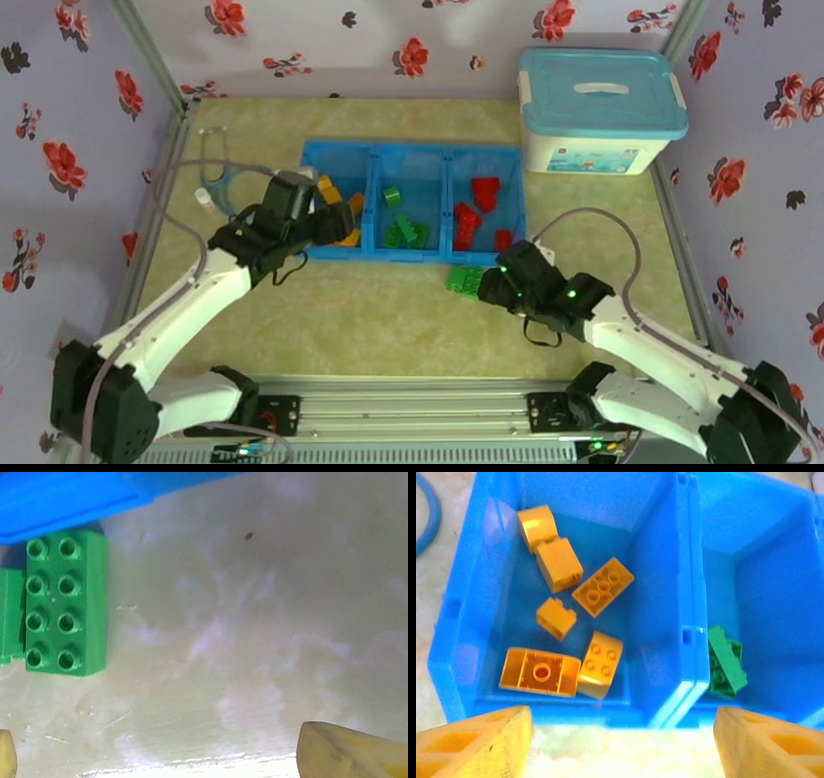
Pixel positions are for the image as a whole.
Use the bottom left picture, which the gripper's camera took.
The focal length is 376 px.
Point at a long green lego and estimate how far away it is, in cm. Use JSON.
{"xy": [66, 602], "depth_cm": 16.4}
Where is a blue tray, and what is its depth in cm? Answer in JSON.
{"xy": [79, 472], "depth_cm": 12.7}
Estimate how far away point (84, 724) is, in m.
0.183
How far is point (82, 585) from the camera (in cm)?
16.2
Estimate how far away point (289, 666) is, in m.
0.154
